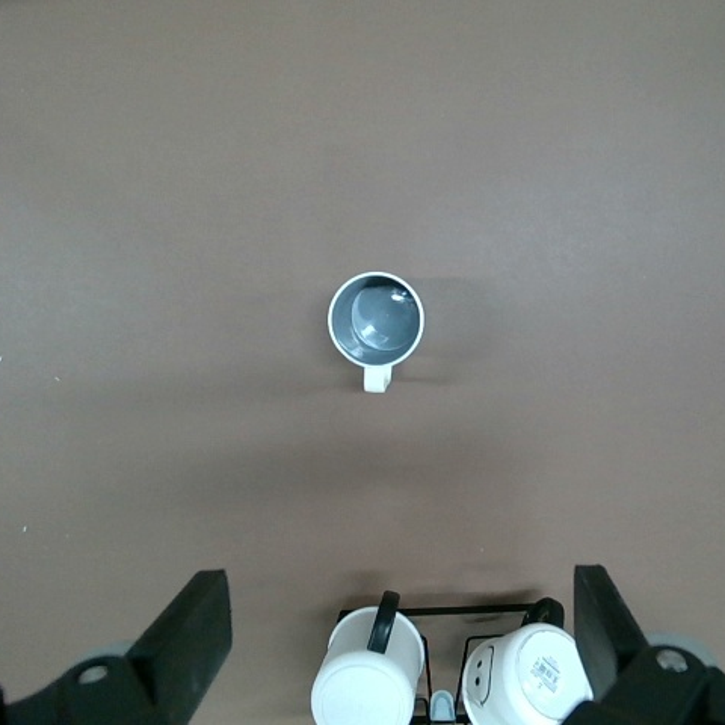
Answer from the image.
- If the photo were a map with north at the top, would the white mug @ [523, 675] be north of the cup?
- No
- If the cup were pushed directly away from the white mug, would it move to the left or right in the image?
- Left
- In a frame centered on the cup with image x pointing right, is the x coordinate of the white mug positive or negative?
- Positive
